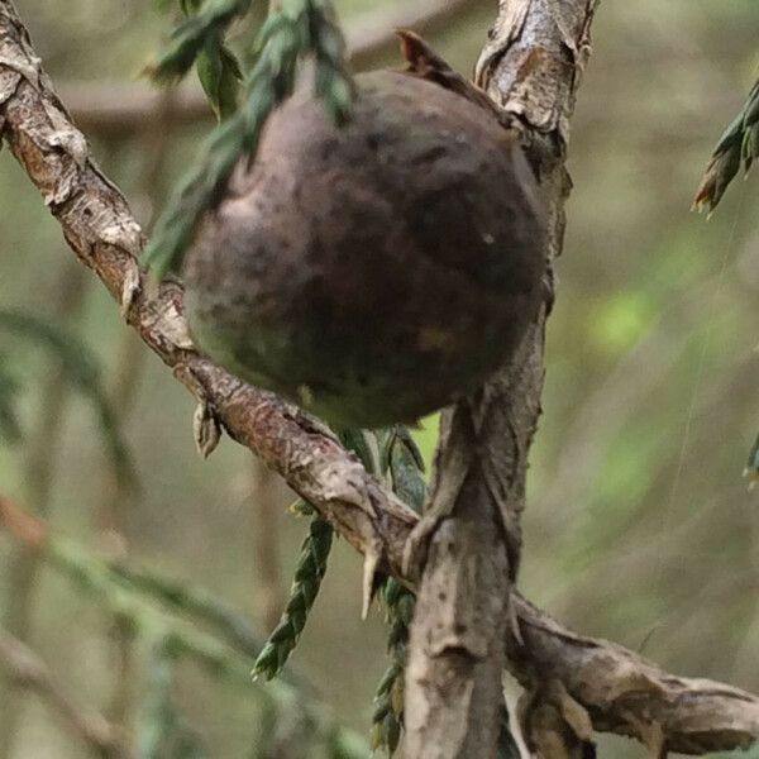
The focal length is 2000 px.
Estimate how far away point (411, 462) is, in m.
0.070
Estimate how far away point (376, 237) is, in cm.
5.0
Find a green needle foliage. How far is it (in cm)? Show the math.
Location: (195, 647)
Opposite edges: (43, 543), (362, 758)
Span in the image = √((362 − 43)² + (758 − 543)²) = 385 px
Real span ≈ 1.9 cm
Distance = focal length × real span ÷ span in the image = 2000 × 1.9 ÷ 385 = 9.9 cm
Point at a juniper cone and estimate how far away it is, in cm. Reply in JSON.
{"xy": [375, 251], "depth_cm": 5.0}
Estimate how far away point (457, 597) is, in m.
0.053
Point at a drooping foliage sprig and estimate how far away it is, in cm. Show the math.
Location: (394, 592)
Opposite edges: (388, 754), (406, 428)
Span in the image = √((406 − 388)² + (754 − 428)²) = 326 px
Real span ≈ 1.1 cm
Distance = focal length × real span ÷ span in the image = 2000 × 1.1 ÷ 326 = 6.7 cm
